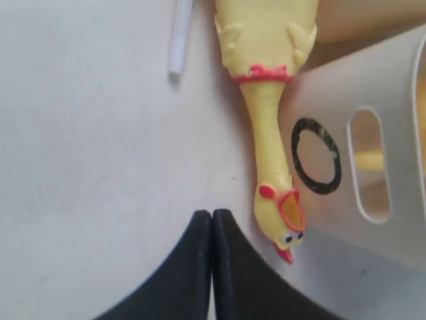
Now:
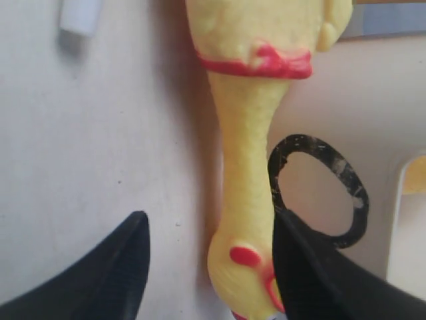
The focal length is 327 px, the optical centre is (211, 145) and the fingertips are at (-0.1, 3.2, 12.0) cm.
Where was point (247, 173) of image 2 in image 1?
[261, 138]
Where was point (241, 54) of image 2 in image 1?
[245, 72]
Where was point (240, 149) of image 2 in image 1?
[256, 125]
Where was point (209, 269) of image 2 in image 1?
[254, 211]
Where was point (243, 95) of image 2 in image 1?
[251, 92]
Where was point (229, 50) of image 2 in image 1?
[240, 71]
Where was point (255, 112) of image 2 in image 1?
[260, 102]
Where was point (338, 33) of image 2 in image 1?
[306, 54]
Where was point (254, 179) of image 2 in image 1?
[265, 141]
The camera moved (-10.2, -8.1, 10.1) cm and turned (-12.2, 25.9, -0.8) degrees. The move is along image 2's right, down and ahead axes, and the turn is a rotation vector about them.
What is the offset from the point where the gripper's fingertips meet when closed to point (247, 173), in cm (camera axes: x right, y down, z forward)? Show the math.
Match in image 1: (261, 138)
Lens distortion: small
Without the rotation = (261, 138) rotated by (12.2, -25.9, 0.8) degrees = (109, 64)
Disparity in x = 109 − 247 = -138 px
Pixels from centre = 109 − 211 = -102 px
Depth = (focal length × move right − pixels from centre × move ahead) / disparity = (327 × (-10.2) − (-102) × 10.1) / (-138) = (-3335.4 − (-1030.2)) / (-138) = -2305.2 / (-138) = 16.7 cm
Right of the camera = (x − centre x) × depth / focal length = (247 − 211) × 16.7 / 327 = 1.8 cm
Down from the camera = (y − centre y) × depth / focal length = (173 − 145) × 16.7 / 327 = 1.4 cm
From the fingertips = (right, down, depth) − fingertips = (1.8, 1.4, 16.7) − (-0.1, 3.2, 12.0) = (1.9, -1.8, 4.7) cm
Is that point where the fingertips would close? no
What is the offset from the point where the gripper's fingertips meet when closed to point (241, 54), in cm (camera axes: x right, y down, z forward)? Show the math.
Match in image 1: (245, 72)
Lens distortion: small
Without the rotation = (245, 72) rotated by (12.2, -25.9, 0.8) degrees = (90, -15)
Disparity in x = 90 − 241 = -151 px
Pixels from centre = 90 − 211 = -121 px
Depth = (focal length × move right − pixels from centre × move ahead) / disparity = (327 × (-10.2) − (-121) × 10.1) / (-151) = (-3335.4 − (-1222.1)) / (-151) = -2113.3 / (-151) = 14.0 cm
Right of the camera = (x − centre x) × depth / focal length = (241 − 211) × 14.0 / 327 = 1.3 cm
Down from the camera = (y − centre y) × depth / focal length = (54 − 145) × 14.0 / 327 = -3.9 cm
From the fingertips = (right, down, depth) − fingertips = (1.3, -3.9, 14.0) − (-0.1, 3.2, 12.0) = (1.4, -7.1, 2.0) cm
Is that point where the fingertips would close? no
